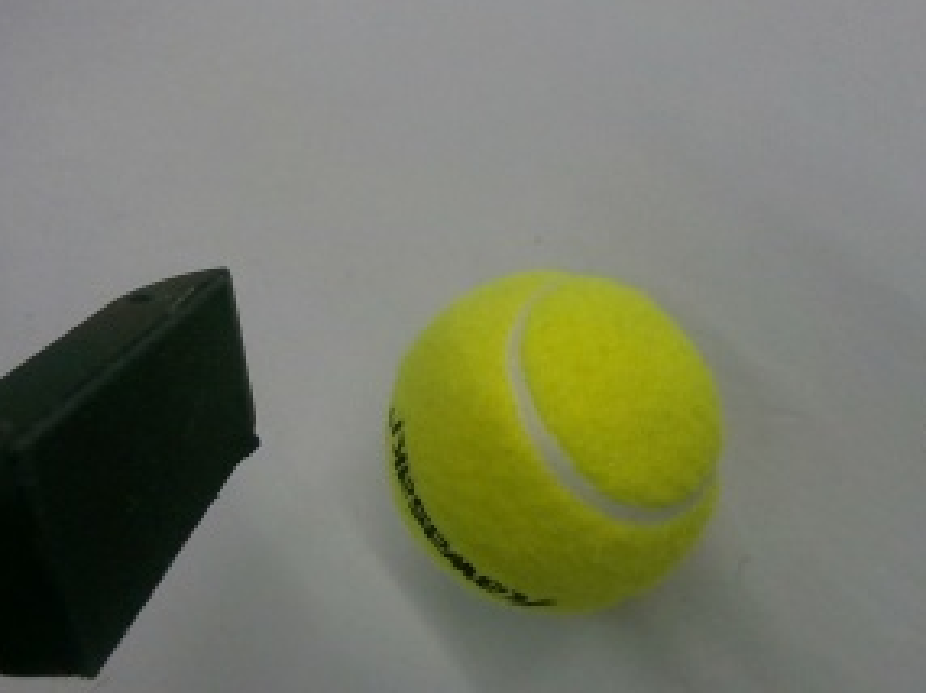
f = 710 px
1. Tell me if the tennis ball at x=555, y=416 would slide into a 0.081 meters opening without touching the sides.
yes
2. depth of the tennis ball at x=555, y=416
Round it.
5 inches
